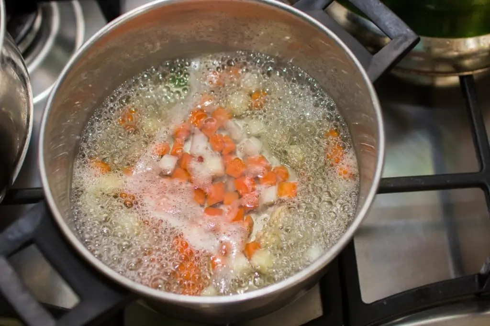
**Question:** need distance the spot at x=302, y=224 to the diced potato at x=106, y=184
Measure in mm. Format: JSON
**Answer:** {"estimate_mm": 142}

**Question:** I'm trying to figure out if the spot at x=302, y=224 or the spot at x=69, y=20 is closer to the camera. Which? Format: JSON
**Answer:** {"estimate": "spot at x=302, y=224"}

**Question:** i need the depth for the diced potato at x=106, y=184
Measure in mm. Format: JSON
**Answer:** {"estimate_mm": 492}

